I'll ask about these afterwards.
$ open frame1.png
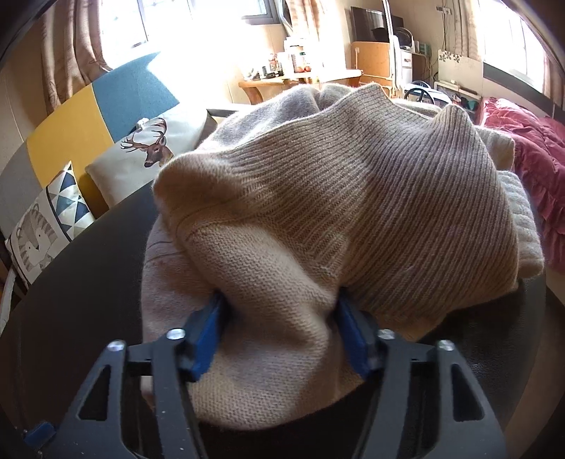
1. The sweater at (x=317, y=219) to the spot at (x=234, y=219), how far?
1.7 inches
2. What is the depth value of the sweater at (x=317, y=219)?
4.5 inches
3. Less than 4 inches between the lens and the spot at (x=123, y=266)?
No
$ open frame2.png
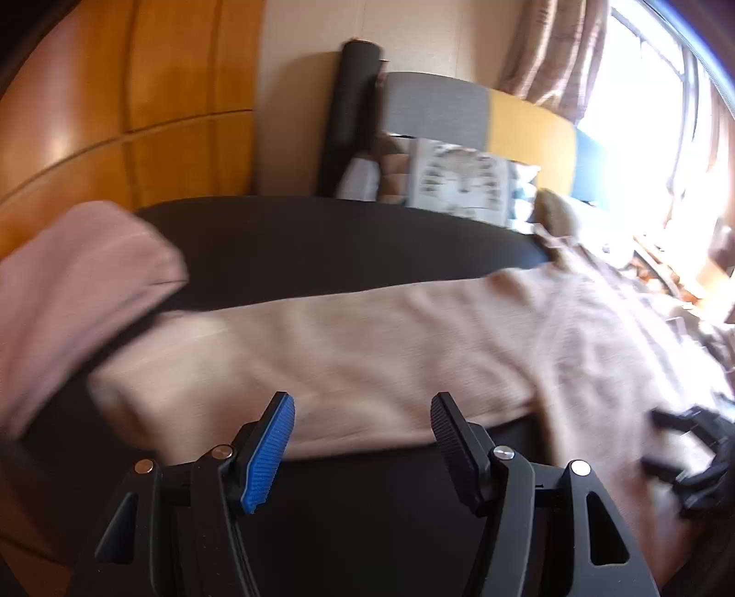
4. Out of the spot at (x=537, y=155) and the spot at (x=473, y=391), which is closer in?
The spot at (x=473, y=391)
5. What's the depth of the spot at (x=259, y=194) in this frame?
46.0 inches
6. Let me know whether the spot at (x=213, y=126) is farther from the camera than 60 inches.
No
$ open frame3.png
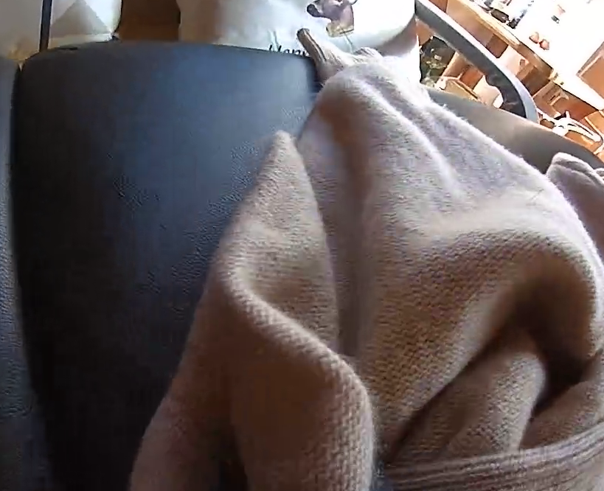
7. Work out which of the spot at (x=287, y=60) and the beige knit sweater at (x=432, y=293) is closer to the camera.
The beige knit sweater at (x=432, y=293)
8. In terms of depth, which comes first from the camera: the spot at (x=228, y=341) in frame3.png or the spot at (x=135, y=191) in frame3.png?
The spot at (x=228, y=341) in frame3.png
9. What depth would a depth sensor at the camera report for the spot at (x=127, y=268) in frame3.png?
7.0 inches
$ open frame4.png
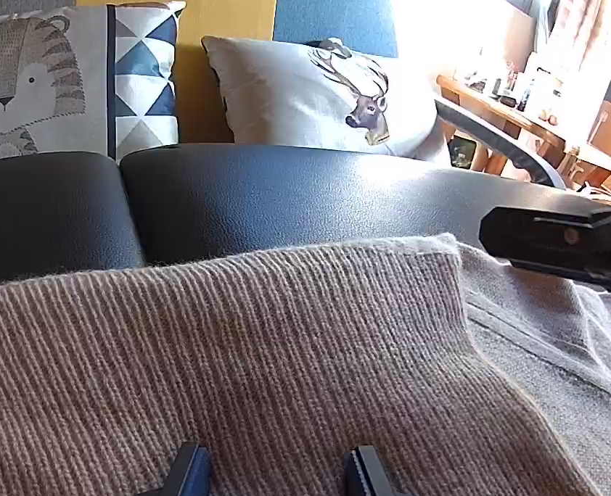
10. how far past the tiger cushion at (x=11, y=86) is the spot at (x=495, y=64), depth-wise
31.6 inches
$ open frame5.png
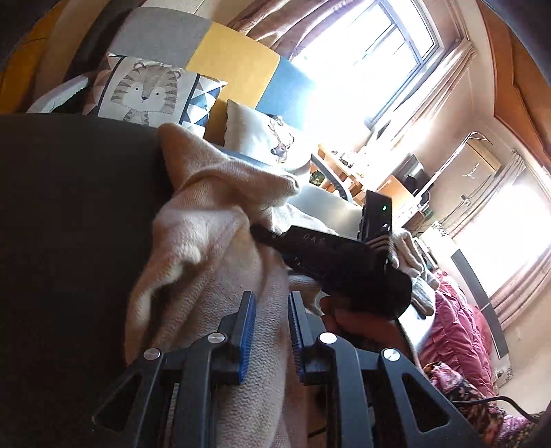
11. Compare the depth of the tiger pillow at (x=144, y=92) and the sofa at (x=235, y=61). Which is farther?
The sofa
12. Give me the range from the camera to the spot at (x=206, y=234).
5.7 inches
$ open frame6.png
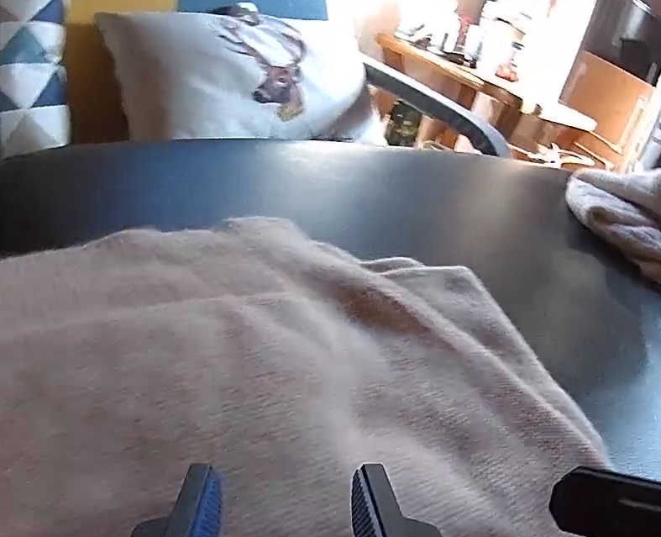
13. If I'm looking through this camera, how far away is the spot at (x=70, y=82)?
27.8 inches
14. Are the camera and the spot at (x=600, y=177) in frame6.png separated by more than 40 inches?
No
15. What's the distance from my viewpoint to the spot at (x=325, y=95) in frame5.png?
41.9 inches
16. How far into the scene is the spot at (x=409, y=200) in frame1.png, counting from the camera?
4.1 inches
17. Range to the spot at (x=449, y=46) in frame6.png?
53.7 inches
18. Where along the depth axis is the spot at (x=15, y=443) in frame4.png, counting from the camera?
3.7 inches
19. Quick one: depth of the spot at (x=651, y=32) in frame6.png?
86.6 inches
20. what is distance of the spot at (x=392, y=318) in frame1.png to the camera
4.1 inches
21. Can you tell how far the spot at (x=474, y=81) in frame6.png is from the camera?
48.6 inches
